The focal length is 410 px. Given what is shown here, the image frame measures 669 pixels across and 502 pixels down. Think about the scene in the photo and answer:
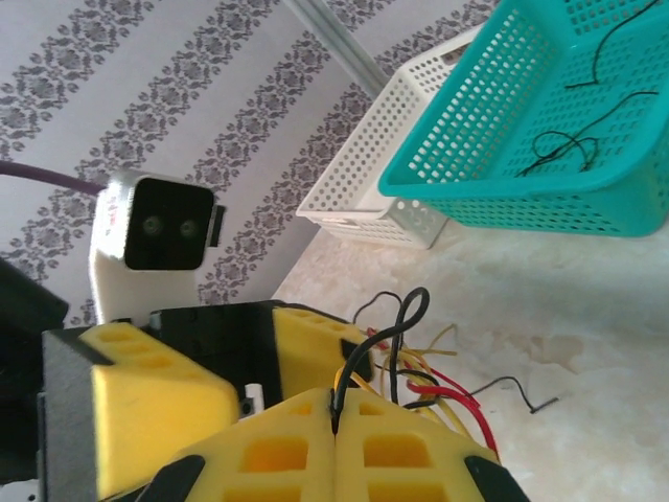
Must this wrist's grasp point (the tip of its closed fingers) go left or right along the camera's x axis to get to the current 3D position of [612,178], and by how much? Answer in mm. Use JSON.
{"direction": "right", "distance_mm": 152}

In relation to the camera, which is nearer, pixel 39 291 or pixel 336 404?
pixel 336 404

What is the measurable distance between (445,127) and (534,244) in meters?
0.169

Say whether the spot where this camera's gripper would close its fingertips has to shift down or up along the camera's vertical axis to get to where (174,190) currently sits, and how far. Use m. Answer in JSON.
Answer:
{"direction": "up", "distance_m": 0.064}

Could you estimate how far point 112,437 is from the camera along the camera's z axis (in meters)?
0.106

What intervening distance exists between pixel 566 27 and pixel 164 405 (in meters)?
0.596

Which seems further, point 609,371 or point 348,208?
point 348,208

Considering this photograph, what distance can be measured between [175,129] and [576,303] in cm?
64.8

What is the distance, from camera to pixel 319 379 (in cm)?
18.9

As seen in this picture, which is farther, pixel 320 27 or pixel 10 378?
pixel 320 27

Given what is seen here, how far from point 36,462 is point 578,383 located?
0.340 m

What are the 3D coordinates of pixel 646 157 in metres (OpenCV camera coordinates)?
(0.167, -0.053, 0.218)

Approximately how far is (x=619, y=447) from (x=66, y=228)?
28.67 inches

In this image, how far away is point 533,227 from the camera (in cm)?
36.6

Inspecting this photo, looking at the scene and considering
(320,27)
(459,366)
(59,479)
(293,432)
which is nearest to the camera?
(293,432)

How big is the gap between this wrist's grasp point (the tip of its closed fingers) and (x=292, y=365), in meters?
0.109

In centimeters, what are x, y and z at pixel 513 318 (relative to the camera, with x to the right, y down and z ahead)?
(15.0, 5.3, 34.3)

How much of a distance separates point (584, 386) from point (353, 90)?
72.4cm

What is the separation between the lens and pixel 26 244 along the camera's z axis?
618 millimetres

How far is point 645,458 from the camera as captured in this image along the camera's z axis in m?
0.226

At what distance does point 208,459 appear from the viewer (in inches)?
2.50

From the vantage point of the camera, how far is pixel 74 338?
5.01 inches

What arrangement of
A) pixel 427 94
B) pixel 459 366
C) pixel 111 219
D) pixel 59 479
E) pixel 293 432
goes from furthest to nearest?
pixel 427 94 → pixel 459 366 → pixel 111 219 → pixel 59 479 → pixel 293 432

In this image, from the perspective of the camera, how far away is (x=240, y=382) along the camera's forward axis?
209 mm

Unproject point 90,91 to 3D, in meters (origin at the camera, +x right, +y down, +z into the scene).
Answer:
(-0.381, -0.255, 0.634)

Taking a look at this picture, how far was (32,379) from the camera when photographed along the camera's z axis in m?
0.211

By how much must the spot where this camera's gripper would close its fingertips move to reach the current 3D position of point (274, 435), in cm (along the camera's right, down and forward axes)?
(-1.1, -0.4, -2.2)
